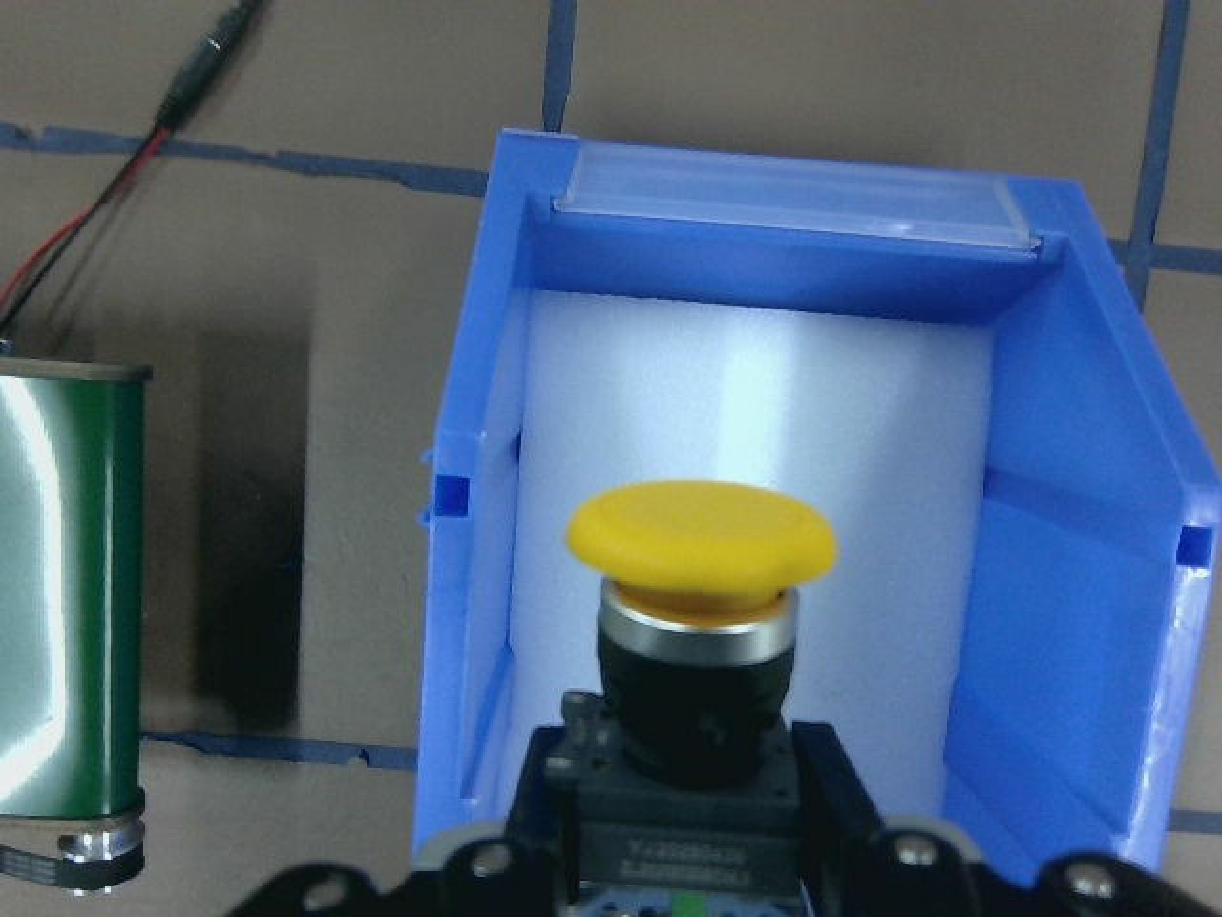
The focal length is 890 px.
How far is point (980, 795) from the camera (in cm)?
32.0
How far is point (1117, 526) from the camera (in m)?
0.26
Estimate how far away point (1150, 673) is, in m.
0.24
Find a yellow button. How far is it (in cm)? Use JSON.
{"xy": [722, 545], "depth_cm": 13.5}
